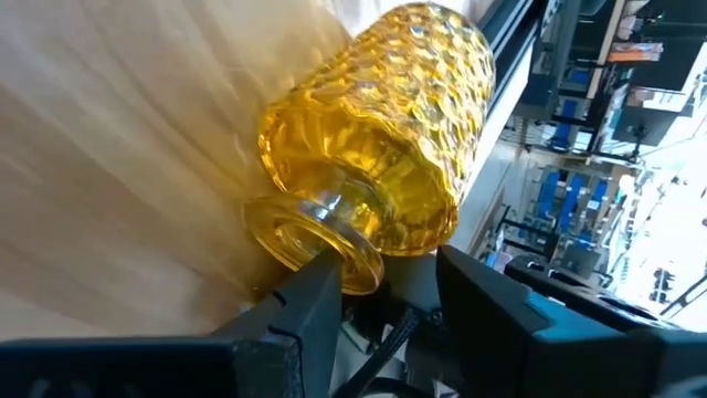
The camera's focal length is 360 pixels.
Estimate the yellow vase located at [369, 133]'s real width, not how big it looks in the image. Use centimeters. about 6.7 cm
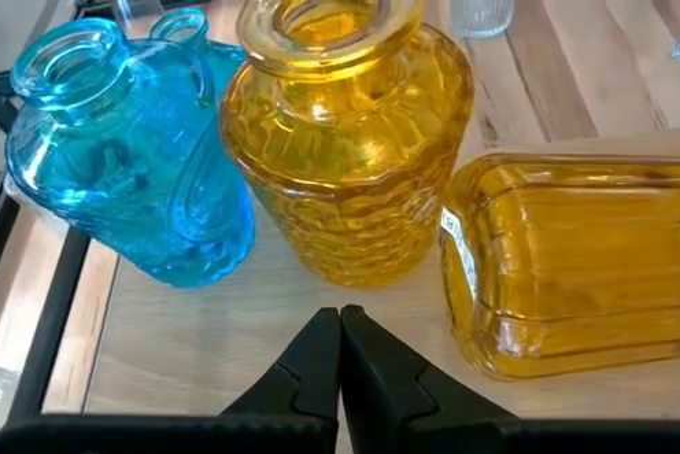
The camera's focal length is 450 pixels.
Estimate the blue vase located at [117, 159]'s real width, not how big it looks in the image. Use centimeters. about 6.7 cm
